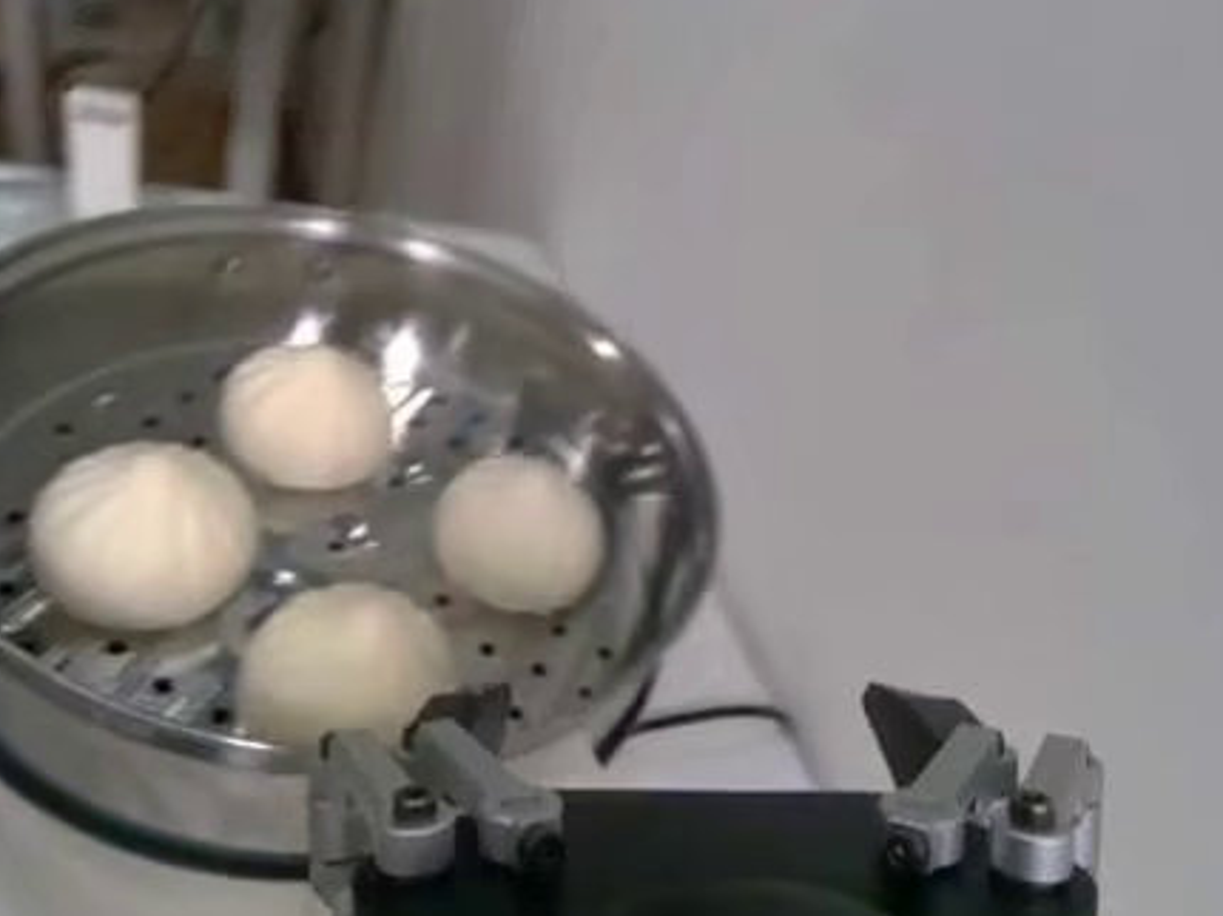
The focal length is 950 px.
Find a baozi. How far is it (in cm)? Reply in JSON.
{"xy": [140, 533], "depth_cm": 32.8}
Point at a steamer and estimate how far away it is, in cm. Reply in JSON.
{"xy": [669, 502], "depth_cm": 42.2}
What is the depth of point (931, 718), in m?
0.194
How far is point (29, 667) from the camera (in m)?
0.252
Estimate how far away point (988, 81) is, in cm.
47.7
